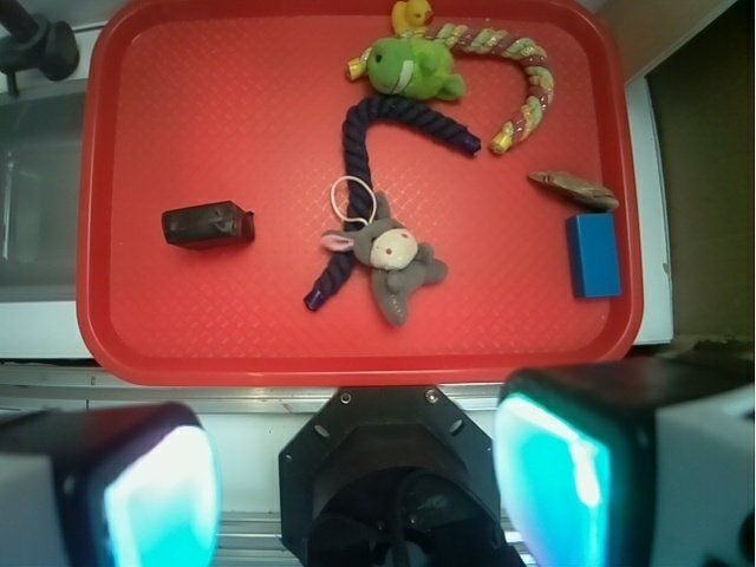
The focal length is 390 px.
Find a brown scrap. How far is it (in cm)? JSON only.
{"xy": [573, 190], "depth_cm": 28.1}
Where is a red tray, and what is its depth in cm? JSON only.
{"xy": [131, 343], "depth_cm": 28.1}
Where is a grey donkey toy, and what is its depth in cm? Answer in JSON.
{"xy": [396, 261], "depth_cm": 26.1}
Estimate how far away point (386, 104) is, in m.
0.28
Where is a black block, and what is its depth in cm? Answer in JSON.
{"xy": [209, 226], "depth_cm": 24.6}
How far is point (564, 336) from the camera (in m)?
0.29
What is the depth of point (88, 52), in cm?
29.7
